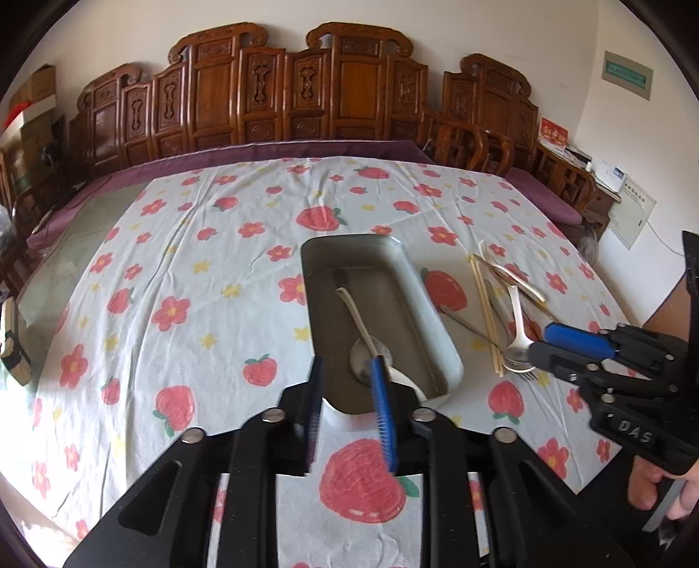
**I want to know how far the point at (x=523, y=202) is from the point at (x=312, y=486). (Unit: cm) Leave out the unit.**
80.2

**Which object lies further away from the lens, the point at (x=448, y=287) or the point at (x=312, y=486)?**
point at (x=448, y=287)

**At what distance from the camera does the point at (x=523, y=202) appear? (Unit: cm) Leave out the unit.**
61.4

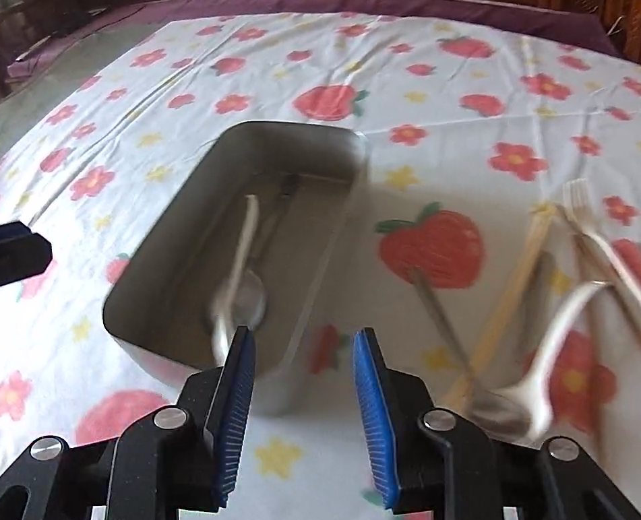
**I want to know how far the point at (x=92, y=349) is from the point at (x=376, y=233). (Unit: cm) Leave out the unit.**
22.8

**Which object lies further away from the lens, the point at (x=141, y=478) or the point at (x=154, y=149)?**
point at (x=154, y=149)

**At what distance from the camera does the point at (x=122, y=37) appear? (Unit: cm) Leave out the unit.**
72.2

